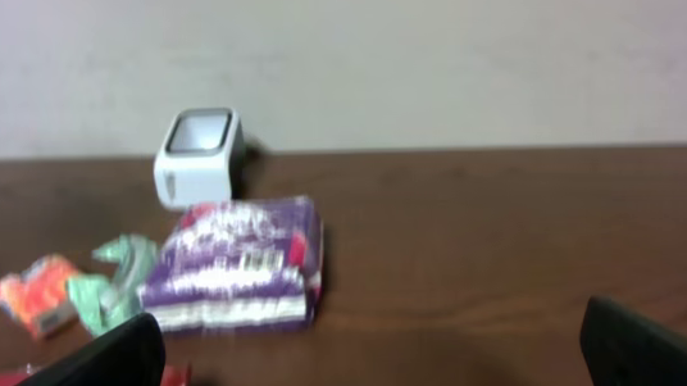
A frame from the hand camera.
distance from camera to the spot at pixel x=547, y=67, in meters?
Around 0.548 m.
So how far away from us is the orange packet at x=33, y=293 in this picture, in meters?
Around 0.342 m.
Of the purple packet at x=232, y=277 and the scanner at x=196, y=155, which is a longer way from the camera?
The scanner.
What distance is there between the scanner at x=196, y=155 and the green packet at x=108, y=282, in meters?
Around 0.200 m.
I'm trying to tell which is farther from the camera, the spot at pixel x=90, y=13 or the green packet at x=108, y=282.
The spot at pixel x=90, y=13.
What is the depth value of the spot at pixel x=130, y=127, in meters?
Around 0.640 m.
